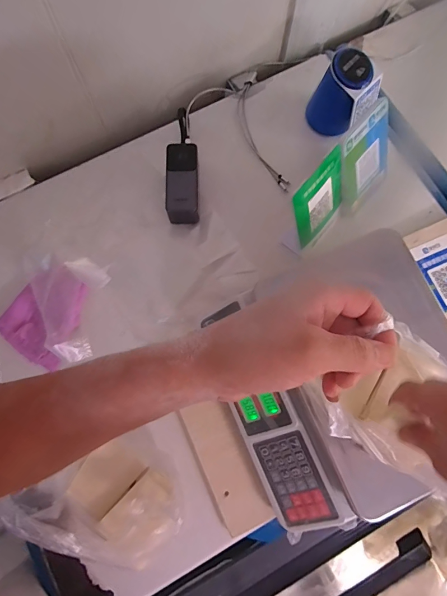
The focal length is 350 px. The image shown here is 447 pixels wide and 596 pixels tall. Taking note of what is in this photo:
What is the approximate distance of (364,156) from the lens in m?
0.56

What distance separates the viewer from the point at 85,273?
573mm

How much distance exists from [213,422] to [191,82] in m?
0.64

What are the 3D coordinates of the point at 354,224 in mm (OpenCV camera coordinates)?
(237, -133, 630)

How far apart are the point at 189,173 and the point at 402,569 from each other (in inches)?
28.30

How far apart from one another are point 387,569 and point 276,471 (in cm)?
26.9

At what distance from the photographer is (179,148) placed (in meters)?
0.61

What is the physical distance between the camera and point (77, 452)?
28.2 cm

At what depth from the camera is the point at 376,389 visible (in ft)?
1.34

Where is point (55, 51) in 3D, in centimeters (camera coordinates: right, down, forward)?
(-26.2, -38.5, 54.2)

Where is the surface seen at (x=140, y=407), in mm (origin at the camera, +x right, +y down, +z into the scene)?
(-57, 76, 240)

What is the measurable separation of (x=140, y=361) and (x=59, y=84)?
573 millimetres

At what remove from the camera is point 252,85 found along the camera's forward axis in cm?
70.6

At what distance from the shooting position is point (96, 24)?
0.56 m

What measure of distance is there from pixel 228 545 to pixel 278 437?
7.63 inches

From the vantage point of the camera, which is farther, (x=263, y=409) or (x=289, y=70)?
(x=289, y=70)

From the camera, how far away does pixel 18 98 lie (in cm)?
55.3

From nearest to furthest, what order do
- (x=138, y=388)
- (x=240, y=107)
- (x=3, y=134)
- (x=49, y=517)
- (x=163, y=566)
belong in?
(x=138, y=388) < (x=49, y=517) < (x=163, y=566) < (x=3, y=134) < (x=240, y=107)

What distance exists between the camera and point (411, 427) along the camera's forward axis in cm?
34.1

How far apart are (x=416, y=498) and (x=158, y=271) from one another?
1.597ft

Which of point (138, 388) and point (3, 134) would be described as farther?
point (3, 134)

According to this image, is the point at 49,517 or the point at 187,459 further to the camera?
the point at 187,459

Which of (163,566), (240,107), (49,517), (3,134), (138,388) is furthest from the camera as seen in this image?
(240,107)
